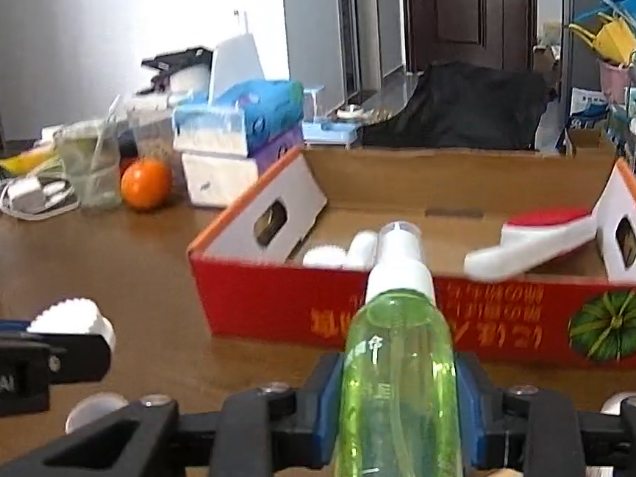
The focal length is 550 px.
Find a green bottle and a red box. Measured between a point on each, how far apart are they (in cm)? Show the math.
Green bottle: pixel (398, 446), depth ≈ 10.6 cm
Red box: pixel (603, 303), depth ≈ 32.0 cm
Offset in the image plane ≈ 12.5 cm
Depth offset = 32.0 − 10.6 = 21.4 cm
Straight-line distance = √(offset in the image plane² + depth offset²) = √(12.5² + 21.4²) = 24.8 cm
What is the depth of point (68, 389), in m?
0.338
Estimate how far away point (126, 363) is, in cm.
36.7
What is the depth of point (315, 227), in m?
0.546
